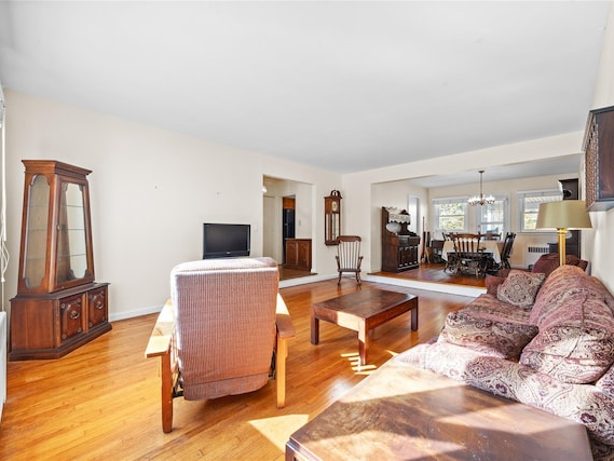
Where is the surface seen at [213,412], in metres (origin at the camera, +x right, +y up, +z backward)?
(-0.58, -1.14, -1.74)

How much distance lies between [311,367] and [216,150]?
3.57 meters

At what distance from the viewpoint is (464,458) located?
27.8 inches

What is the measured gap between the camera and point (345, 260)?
660cm

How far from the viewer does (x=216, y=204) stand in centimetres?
446

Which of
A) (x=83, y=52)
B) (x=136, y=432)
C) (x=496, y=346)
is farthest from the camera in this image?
(x=83, y=52)

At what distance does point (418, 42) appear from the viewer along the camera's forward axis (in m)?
2.02

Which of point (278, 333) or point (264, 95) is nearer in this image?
point (278, 333)

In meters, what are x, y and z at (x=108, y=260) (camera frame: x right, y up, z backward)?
(-2.41, -0.37, -3.47)

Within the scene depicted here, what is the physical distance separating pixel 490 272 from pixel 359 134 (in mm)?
4923

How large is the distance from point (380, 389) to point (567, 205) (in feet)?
8.35

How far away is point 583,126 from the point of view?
346cm

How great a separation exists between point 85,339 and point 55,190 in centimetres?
146

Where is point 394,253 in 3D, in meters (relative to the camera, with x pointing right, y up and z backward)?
(2.14, -0.55, -6.62)

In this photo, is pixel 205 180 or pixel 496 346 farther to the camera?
pixel 205 180

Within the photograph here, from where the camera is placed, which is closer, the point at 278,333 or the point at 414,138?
the point at 278,333

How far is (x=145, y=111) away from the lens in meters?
3.35

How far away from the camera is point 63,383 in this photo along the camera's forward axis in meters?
2.10

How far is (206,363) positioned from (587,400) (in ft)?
5.40

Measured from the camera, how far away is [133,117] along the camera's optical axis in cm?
352

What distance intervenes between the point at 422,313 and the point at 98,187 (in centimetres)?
440

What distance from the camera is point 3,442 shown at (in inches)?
61.3

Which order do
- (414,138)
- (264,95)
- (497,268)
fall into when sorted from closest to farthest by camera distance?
(264,95) < (414,138) < (497,268)
